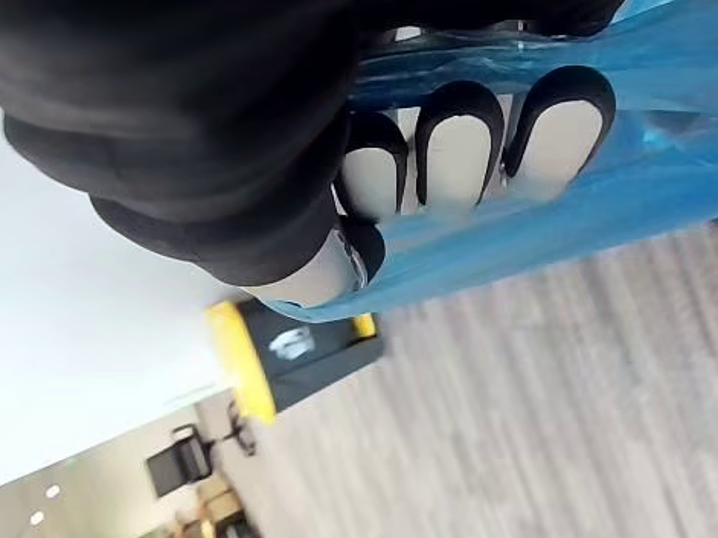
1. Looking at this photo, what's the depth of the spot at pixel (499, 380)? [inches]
41.4
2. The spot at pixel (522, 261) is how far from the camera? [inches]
7.0
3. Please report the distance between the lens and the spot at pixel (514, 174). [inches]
4.6
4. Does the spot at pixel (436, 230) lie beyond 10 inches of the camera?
Nope
